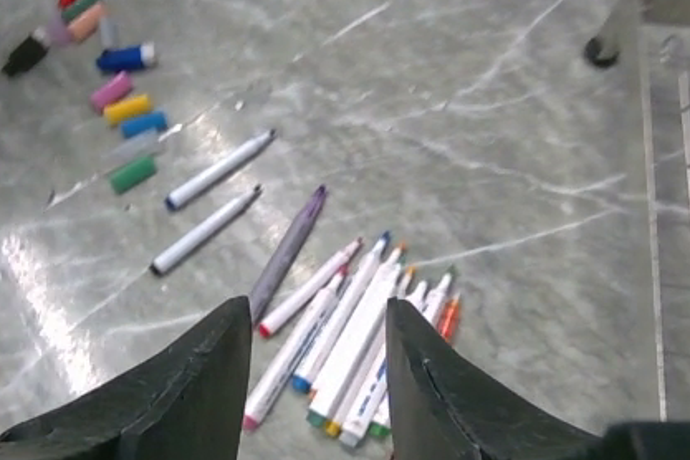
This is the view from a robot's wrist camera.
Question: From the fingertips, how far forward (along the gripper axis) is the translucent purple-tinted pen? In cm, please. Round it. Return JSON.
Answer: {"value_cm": 17}

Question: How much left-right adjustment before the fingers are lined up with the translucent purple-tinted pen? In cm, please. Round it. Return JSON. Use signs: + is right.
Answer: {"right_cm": -3}

